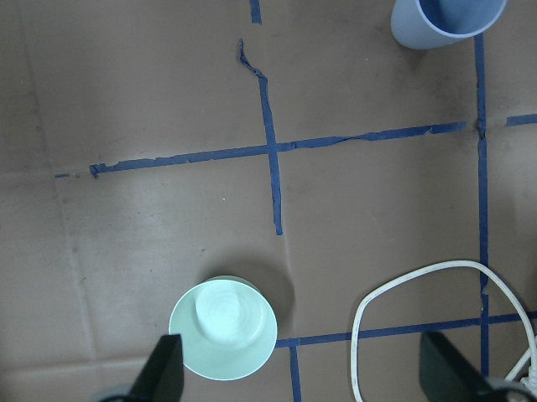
> How far am I from the mint-green bowl at pixel x=222, y=328, measured at the fingertips (mm)?
Approximately 334 millimetres.
